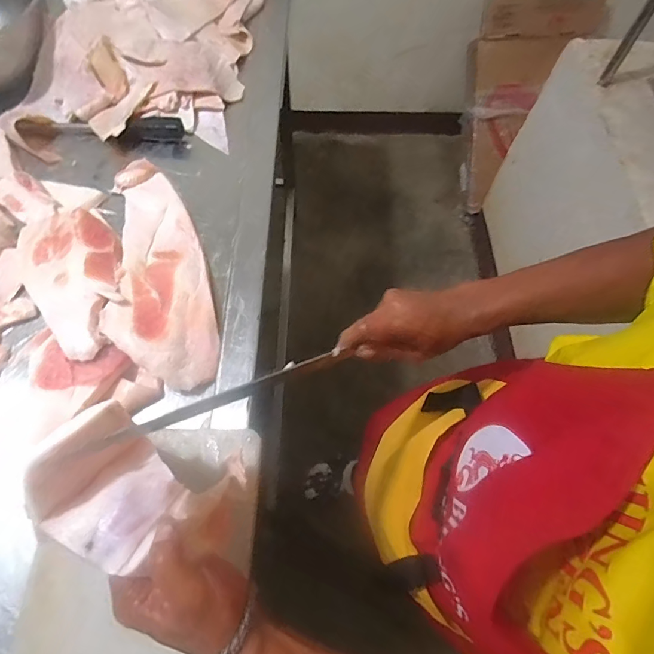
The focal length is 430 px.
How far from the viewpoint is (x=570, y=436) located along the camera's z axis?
0.933 feet

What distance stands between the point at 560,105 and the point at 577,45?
131 millimetres

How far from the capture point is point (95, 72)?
72.0cm

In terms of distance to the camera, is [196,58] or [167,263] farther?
[196,58]

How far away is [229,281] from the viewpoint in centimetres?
62.9

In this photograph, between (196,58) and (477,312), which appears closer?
(477,312)

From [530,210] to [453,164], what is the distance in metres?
0.464

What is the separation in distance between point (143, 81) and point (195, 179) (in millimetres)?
210

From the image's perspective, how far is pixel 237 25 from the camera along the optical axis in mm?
869

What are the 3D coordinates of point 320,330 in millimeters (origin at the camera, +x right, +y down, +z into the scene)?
(-21, 11, 1453)

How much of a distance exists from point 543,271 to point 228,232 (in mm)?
457

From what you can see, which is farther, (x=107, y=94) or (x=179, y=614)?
(x=107, y=94)

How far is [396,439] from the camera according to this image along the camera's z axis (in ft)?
1.991

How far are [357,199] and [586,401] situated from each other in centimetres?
160.0

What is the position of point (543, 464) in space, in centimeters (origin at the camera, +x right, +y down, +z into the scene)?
(15.0, 9.5, 29.7)

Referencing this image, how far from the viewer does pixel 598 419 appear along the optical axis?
0.870 feet

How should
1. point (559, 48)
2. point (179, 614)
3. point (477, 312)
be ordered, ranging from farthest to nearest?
point (559, 48), point (477, 312), point (179, 614)

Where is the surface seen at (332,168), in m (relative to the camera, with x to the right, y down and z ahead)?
(0.021, -0.660, 1.789)

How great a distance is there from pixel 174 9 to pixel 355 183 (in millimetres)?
1025

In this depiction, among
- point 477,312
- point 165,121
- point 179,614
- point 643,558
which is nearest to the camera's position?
point 643,558

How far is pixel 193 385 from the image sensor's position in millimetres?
552

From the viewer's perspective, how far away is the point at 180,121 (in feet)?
2.424

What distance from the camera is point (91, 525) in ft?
0.985
